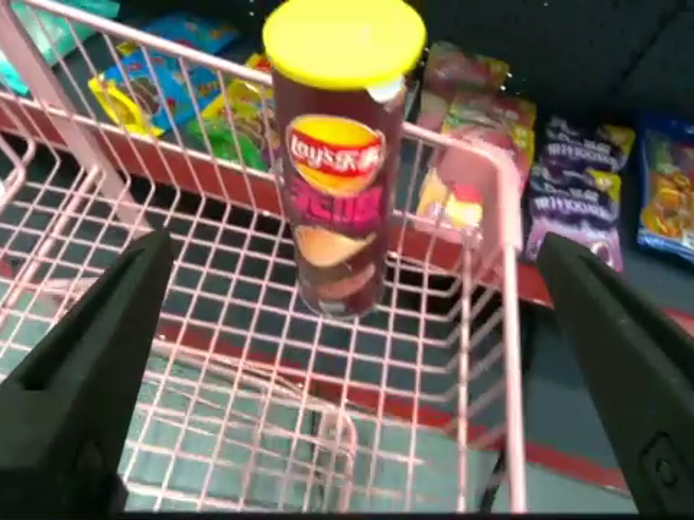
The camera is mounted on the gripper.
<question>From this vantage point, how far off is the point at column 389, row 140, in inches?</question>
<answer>The depth is 9.1 in.</answer>
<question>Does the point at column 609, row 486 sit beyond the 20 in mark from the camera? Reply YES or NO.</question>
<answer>YES</answer>
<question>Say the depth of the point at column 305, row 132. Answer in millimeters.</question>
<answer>Roughly 222 mm from the viewpoint.</answer>
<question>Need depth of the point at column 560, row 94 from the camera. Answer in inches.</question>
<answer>Depth: 26.7 in.</answer>
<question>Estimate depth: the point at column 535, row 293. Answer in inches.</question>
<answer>Close to 21.5 in.</answer>
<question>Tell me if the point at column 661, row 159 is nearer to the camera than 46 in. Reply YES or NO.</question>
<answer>YES</answer>
